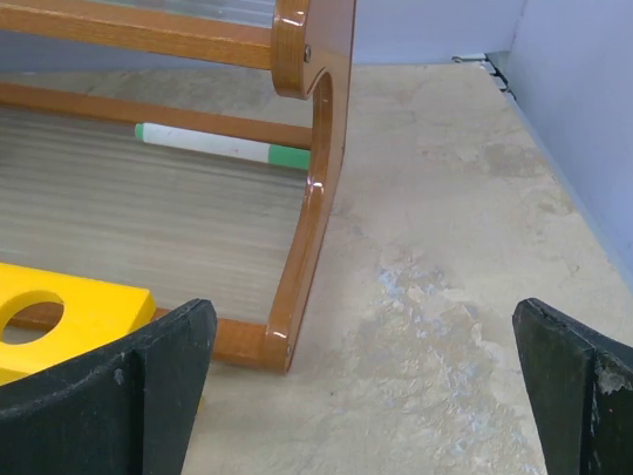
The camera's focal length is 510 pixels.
Measured from the camera, is pixel [2, 442] farther than pixel [50, 194]? Format: JSON
Answer: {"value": false}
Guess how far pixel [613, 108] is from the lens. In cm, please. Format: JSON
Answer: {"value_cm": 34.8}
distance from camera to pixel [197, 136], in cm? Format: JSON
Answer: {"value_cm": 34.5}
